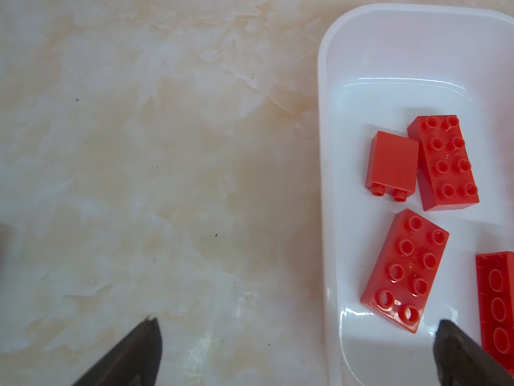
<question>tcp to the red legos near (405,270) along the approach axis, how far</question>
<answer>about 8.2 centimeters</answer>
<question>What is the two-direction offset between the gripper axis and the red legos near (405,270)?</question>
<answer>right: 7.0 centimeters, down: 5.8 centimeters</answer>
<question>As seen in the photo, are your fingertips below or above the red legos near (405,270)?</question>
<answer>below</answer>
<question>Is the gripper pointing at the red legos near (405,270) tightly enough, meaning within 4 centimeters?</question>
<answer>no</answer>
